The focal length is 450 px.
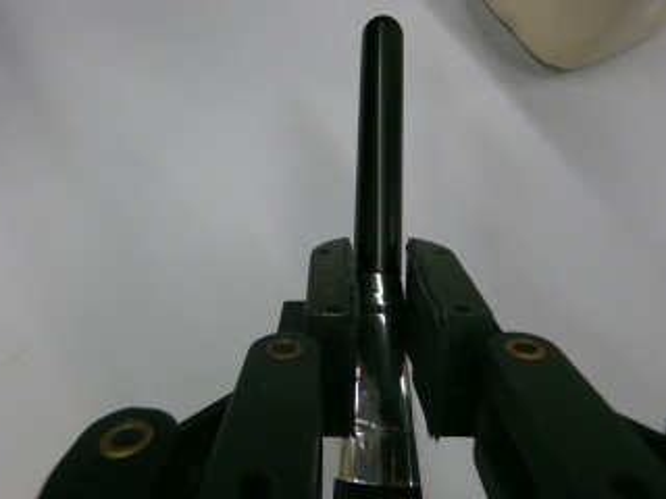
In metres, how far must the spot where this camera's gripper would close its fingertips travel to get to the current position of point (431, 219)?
0.072

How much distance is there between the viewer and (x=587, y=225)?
17.4 cm

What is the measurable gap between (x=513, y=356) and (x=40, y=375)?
163 millimetres

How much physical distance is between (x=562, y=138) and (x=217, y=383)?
16.8cm

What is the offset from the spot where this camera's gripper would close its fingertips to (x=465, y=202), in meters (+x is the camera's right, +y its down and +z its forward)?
(0.042, -0.025, 0.066)

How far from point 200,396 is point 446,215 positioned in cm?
11.3

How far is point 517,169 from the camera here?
182 mm

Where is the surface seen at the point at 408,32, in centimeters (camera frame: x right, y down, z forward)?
(3.5, -9.9, 20.5)

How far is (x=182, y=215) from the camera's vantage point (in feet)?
0.587

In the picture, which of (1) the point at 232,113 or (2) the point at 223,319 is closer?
(2) the point at 223,319

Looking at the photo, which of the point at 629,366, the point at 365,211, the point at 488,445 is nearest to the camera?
the point at 488,445

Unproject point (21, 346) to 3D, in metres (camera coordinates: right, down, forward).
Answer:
(-0.112, 0.035, 0.164)

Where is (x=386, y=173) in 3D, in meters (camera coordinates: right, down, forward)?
(0.011, -0.015, 0.092)

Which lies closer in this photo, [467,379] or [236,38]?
[467,379]

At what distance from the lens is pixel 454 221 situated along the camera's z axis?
0.578 feet

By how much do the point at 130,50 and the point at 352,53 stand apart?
101 mm

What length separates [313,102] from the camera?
0.194 metres

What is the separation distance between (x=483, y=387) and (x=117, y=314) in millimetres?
141

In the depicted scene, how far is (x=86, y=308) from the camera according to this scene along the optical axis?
0.550 feet

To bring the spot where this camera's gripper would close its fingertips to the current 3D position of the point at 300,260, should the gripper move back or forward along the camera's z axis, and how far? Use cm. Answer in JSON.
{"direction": "forward", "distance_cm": 6.0}

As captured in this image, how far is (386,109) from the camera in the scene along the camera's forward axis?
0.311ft

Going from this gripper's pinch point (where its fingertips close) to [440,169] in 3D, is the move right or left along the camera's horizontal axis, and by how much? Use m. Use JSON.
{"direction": "right", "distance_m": 0.033}

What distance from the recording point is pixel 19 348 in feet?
0.536

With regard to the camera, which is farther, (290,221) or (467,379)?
(290,221)

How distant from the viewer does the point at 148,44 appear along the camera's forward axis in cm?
20.6

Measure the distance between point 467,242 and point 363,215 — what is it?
94 millimetres

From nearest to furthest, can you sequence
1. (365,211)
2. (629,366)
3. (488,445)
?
(488,445) → (365,211) → (629,366)
